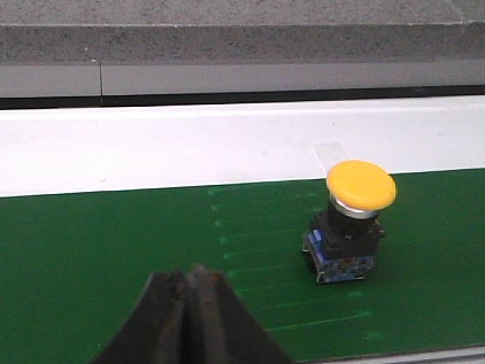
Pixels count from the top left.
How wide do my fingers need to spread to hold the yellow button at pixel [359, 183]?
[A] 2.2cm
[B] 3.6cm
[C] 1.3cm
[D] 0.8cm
B
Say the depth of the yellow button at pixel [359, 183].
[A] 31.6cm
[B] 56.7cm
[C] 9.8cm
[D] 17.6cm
A
